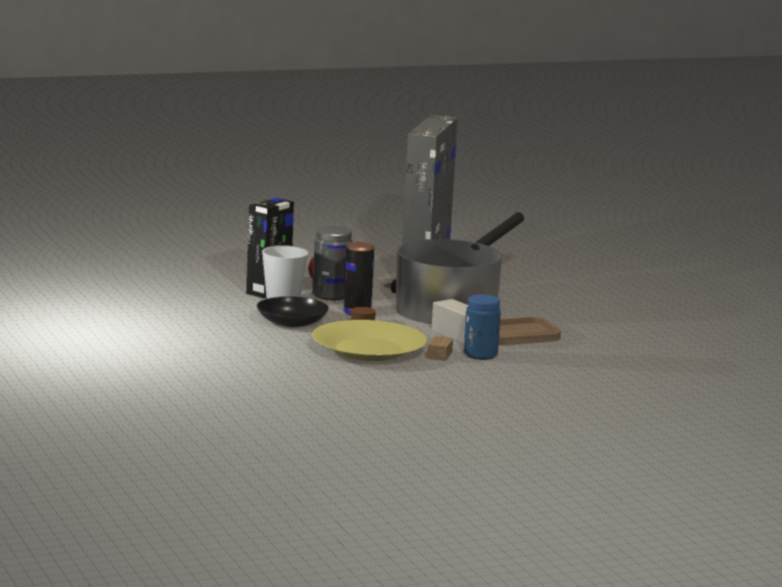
* **sensor-to-plate at pixel column 369, row 338 distance:** 13.8 feet
* **the jar at pixel column 329, row 262 observed depth:** 14.5 feet
* **closer to camera (the surface at column 392, row 346 vs the surface at column 230, row 208):** the surface at column 392, row 346
* **camera range to the can at pixel column 359, row 276:** 14.2 feet
* **the pot at pixel column 448, row 271 depth (from camera):** 14.1 feet
* **depth at the surface at column 174, row 315:** 14.1 feet
